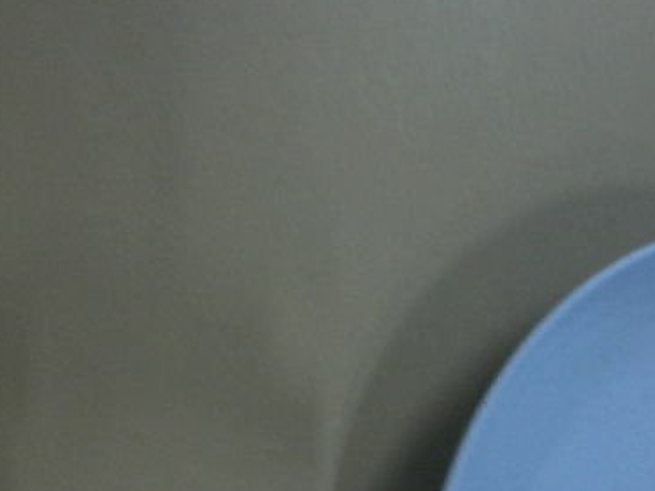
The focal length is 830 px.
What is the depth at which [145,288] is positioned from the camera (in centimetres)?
20.4

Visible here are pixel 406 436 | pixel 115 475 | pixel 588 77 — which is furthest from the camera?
pixel 588 77

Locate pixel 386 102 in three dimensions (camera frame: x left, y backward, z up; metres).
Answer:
(-0.016, -0.226, 0.039)

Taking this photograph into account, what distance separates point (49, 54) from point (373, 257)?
0.308 ft

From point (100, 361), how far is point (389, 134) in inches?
3.73

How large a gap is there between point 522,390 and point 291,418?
60 mm

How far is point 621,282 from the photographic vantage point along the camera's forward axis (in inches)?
8.65

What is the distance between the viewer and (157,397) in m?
0.20

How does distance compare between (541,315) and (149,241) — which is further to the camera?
(541,315)

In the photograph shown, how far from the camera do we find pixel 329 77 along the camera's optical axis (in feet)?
0.73

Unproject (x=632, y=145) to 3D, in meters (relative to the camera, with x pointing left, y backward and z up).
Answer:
(-0.092, -0.247, 0.030)

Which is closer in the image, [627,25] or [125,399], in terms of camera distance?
[125,399]

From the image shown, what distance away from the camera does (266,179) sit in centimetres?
21.5

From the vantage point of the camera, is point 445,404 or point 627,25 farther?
point 627,25

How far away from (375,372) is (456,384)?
0.077ft

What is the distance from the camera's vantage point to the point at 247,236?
8.35 inches

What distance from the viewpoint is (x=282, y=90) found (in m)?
0.22

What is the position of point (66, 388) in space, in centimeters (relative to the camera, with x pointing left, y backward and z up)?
(6.1, -19.6, -3.3)

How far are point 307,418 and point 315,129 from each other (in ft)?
0.25

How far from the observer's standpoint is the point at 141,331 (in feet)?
0.66

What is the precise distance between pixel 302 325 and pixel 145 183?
5.3 cm

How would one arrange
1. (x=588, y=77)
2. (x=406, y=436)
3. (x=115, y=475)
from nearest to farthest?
(x=115, y=475) → (x=406, y=436) → (x=588, y=77)

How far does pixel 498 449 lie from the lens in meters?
0.21
